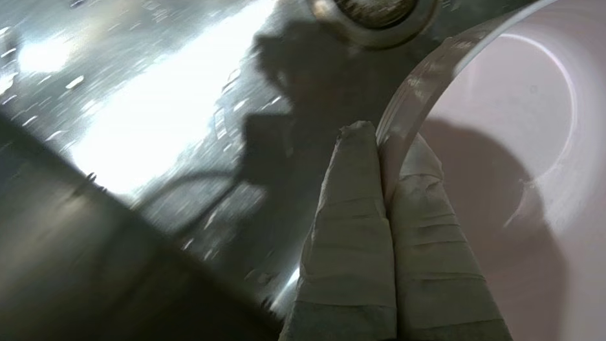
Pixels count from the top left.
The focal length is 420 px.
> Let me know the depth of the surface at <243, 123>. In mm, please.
334 mm from the camera.
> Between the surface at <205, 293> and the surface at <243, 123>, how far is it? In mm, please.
Somewhere around 136 mm.
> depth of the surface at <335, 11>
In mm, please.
Estimated at 339 mm.
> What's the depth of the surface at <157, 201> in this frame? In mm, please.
Looks like 322 mm.
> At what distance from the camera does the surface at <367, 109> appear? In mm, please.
Approximately 361 mm.
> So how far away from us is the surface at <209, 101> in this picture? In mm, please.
Roughly 328 mm from the viewpoint.
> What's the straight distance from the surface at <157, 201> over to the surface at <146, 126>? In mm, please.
Close to 56 mm.
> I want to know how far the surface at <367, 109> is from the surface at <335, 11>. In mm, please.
About 86 mm.
